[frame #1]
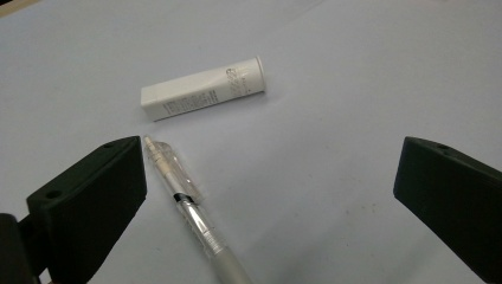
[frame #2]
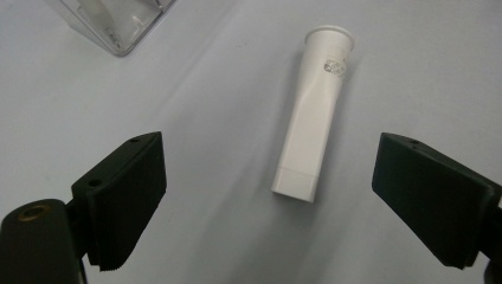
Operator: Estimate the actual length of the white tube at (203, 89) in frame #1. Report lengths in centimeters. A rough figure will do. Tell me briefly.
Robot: The longest side of the white tube at (203, 89) in frame #1 is approximately 9 cm.
